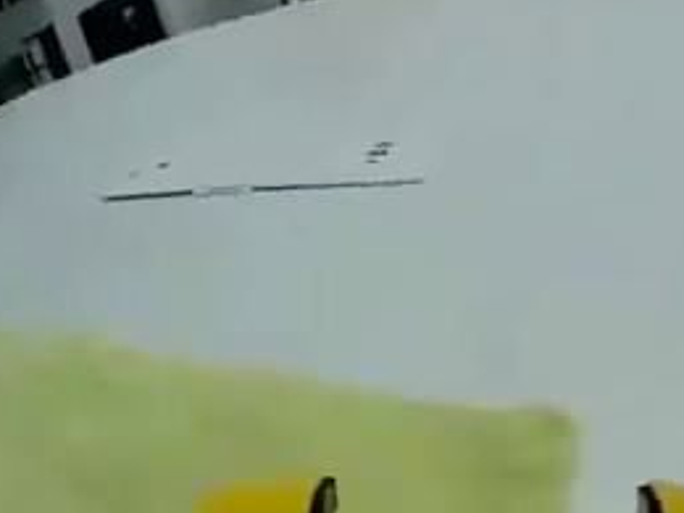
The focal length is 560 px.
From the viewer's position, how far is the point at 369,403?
189 mm

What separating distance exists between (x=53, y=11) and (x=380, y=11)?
2.875m

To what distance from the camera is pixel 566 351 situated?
18.0 cm

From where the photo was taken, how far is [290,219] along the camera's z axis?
0.313m

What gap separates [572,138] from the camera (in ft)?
0.948

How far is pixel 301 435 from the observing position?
0.187 meters

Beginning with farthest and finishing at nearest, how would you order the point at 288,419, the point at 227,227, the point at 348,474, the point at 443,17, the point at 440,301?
the point at 443,17, the point at 227,227, the point at 440,301, the point at 288,419, the point at 348,474

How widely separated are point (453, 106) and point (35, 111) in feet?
3.330

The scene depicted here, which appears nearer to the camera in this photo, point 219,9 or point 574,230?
point 574,230

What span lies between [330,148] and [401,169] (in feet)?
0.236

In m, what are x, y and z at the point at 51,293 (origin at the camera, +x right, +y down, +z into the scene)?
(-0.201, 0.027, 0.343)

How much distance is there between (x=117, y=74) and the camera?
0.962 m

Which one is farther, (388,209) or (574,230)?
(388,209)

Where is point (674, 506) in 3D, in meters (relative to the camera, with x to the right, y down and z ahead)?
(0.057, 0.047, 0.080)

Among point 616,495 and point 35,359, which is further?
point 35,359

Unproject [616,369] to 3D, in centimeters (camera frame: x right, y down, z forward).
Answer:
(8.9, 3.9, 16.5)

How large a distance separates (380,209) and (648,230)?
0.449ft

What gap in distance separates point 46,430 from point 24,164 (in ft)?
1.889

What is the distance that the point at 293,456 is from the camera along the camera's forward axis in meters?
0.180

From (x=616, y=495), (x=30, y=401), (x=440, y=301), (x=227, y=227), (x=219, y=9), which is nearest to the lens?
(x=616, y=495)

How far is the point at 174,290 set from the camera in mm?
294

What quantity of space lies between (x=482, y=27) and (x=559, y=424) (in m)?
0.450

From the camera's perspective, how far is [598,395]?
16.1cm
